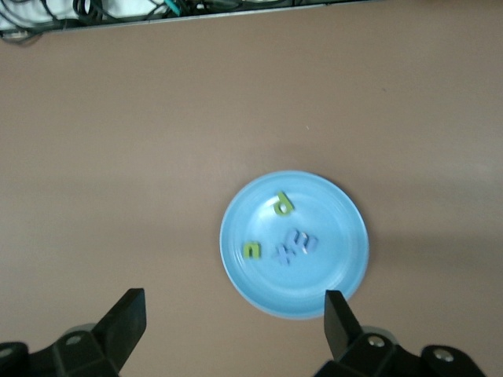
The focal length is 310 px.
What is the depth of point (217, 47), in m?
0.451
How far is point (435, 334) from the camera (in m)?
0.401
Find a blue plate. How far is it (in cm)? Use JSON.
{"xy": [294, 239], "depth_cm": 42.8}
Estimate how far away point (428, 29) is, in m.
0.387
